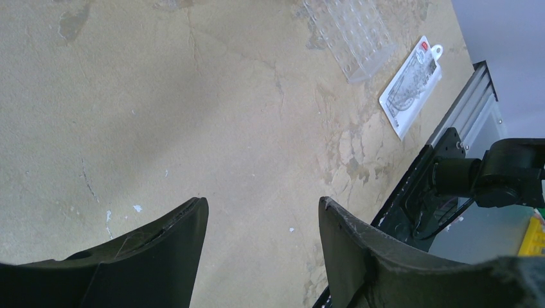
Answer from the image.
Check: the spot at <365, 28> nearer than 7 inches to camera? Write 1 for yes and 0 for no. 0
Find the depth of the spot at <516, 115>. [inches] Round it. Tell me briefly. 24 inches or so.
What's the distance from my viewpoint to the spot at <298, 94>? [inches] Round it. Tell me briefly. Estimated at 13 inches.
the depth at the spot at <493, 38>? [inches] Round it. Tell me briefly. About 21 inches.
20 inches: is the spot at <398, 158> farther than that from the camera? Write 1 for yes and 0 for no. 0
The spot at <56, 56> and the spot at <482, 70>: which is further from the camera? Answer in a sentence. The farther one is the spot at <482, 70>.
Based on this photo, what's the distance between the spot at <398, 158> and the spot at <365, 28>? [inches] Round it. Tell me briefly. Somewhere around 8 inches.
